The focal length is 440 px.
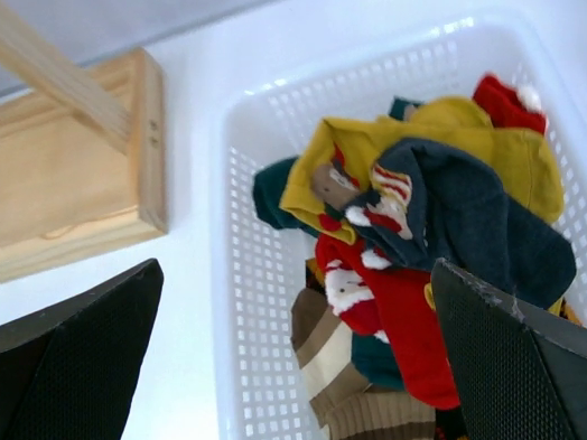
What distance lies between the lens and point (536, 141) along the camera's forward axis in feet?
0.959

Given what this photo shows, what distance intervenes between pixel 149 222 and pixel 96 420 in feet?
1.234

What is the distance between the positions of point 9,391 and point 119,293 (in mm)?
44

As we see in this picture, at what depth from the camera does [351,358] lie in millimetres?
326

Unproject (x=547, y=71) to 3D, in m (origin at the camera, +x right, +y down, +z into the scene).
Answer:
(0.179, -0.105, 0.299)

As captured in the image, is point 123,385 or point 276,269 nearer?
point 123,385

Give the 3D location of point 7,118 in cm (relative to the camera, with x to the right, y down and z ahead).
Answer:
(-38.4, -13.7, 59.0)

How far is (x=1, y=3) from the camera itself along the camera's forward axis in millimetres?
355

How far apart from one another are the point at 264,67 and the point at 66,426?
0.498 metres

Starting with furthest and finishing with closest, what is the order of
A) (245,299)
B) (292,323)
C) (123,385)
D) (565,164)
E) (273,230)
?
(273,230) > (292,323) > (245,299) > (565,164) > (123,385)

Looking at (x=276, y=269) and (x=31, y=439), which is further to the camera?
(x=276, y=269)

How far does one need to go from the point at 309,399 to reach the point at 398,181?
0.603ft

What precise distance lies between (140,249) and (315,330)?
9.58 inches

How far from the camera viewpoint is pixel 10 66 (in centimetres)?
36.3

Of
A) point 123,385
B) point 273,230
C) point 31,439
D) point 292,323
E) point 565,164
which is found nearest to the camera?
point 31,439

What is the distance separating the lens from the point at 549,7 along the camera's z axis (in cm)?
43.3

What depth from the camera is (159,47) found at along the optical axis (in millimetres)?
617

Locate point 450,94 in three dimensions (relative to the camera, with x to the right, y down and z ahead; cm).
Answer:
(13.8, -11.0, 37.7)

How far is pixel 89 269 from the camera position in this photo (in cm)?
50.5

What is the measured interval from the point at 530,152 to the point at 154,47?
1.723ft

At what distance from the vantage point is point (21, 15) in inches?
23.38

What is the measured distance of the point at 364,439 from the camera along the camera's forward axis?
30.4 centimetres

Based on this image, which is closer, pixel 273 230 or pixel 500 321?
pixel 500 321
